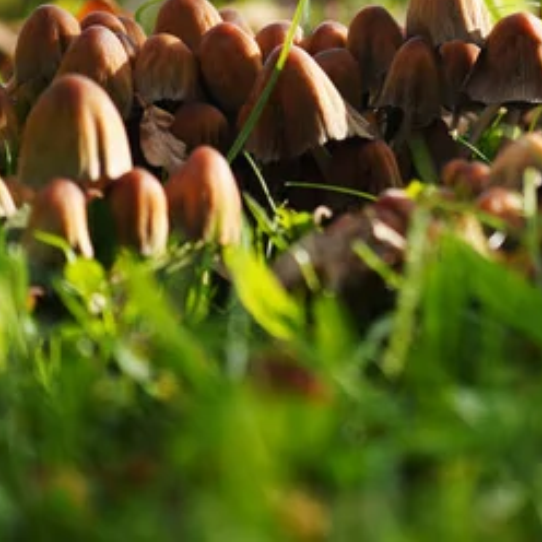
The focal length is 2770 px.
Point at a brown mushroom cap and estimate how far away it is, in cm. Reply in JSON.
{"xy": [298, 110], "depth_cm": 62.4}
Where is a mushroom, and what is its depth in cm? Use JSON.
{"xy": [75, 136], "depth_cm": 59.9}
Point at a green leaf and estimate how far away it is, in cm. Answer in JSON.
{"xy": [263, 293], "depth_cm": 55.6}
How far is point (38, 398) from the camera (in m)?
0.539
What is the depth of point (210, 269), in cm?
60.1
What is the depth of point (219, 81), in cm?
64.2
